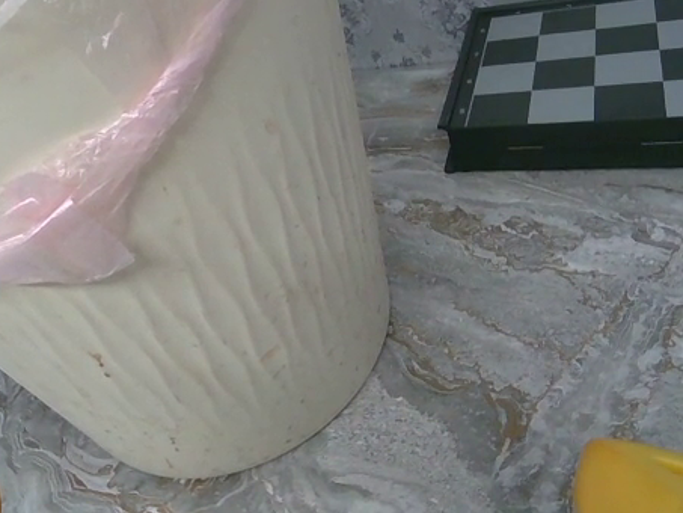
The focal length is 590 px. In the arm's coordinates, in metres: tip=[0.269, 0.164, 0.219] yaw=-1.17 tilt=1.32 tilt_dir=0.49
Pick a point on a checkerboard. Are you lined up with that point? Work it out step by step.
Checkerboard: at (611, 70)
Where the gripper would land, going straight down: below the picture
Error right in the picture ≈ 0.192 m
Error up in the picture ≈ 0.340 m
Picture right, in the arm's axes = (cos(yaw), sin(yaw)) = (cos(-1.17), sin(-1.17)) = (0.390, -0.921)
Picture up, in the arm's axes = (-sin(yaw), cos(yaw)) = (0.921, 0.390)
Move = error right · picture right + error up · picture up = 0.192 · (0.390, -0.921) + 0.340 · (0.921, 0.390) = (0.388, -0.044) m
New position = tip + move = (0.269, 0.164) + (0.388, -0.044) = (0.657, 0.120) m
Length of the move = √(0.388² + (-0.044)²) = 0.390 m
Lined up (within 0.02 m)? 0.390 ≥ 0.02, so no
